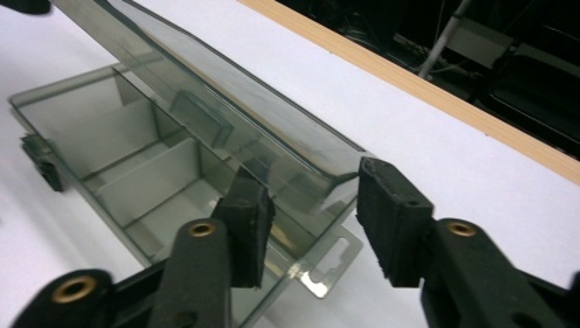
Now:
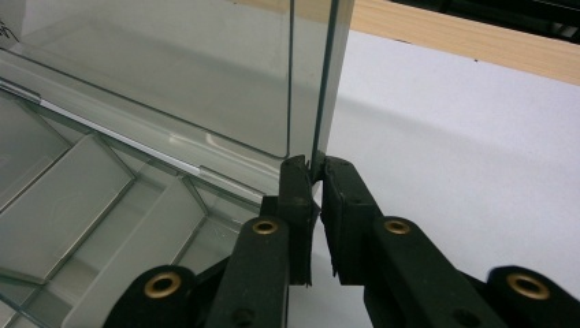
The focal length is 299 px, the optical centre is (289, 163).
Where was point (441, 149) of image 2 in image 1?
[454, 178]
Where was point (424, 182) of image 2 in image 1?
[440, 193]
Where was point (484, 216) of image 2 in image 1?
[475, 222]
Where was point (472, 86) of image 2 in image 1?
[481, 150]
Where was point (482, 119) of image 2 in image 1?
[484, 170]
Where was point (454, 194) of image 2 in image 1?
[458, 205]
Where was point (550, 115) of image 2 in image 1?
[528, 181]
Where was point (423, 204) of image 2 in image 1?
[437, 204]
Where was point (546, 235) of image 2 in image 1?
[510, 243]
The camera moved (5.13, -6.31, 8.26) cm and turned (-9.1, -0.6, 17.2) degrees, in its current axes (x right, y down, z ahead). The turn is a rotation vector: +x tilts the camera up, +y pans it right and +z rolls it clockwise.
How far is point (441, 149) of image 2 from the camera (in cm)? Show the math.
In image 1: (454, 178)
Lens distortion: small
Corrected for the turn = (454, 178) rotated by (9.1, 0.6, -17.2) degrees = (451, 80)
Disparity in y = 80 - 149 = -69 px
Pixels from centre = 80 - 163 = -83 px
Depth = (focal length * move down - pixels from centre * move ahead) / disparity = (299 * (-6.31) - (-83) * 8.26) / (-69) = (-1886.69 - (-685.58)) / (-69) = -1201.11 / (-69) = 17.4 cm
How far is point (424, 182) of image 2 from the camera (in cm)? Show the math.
In image 1: (440, 193)
Lens distortion: small
Corrected for the turn = (440, 193) rotated by (9.1, 0.6, -17.2) degrees = (440, 99)
Disparity in y = 99 - 182 = -83 px
Pixels from centre = 99 - 163 = -64 px
Depth = (focal length * move down - pixels from centre * move ahead) / disparity = (299 * (-6.31) - (-64) * 8.26) / (-83) = (-1886.69 - (-528.64)) / (-83) = -1358.05 / (-83) = 16.4 cm
